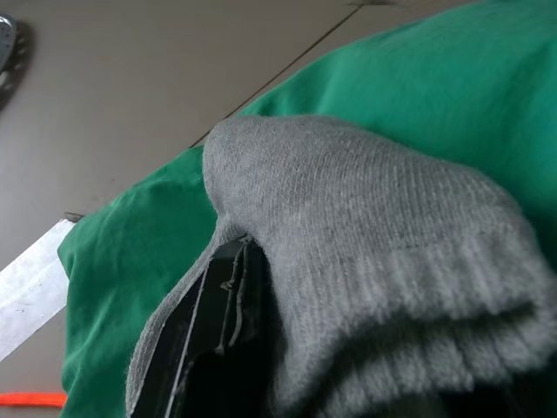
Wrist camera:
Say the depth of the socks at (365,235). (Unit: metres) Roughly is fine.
0.06 metres
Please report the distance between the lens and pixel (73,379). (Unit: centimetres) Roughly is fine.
13 centimetres
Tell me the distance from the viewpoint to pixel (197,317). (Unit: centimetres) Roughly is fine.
6 centimetres
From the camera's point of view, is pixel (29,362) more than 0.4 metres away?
No
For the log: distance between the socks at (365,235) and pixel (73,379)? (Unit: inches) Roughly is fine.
5 inches
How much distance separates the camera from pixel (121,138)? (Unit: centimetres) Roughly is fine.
21 centimetres
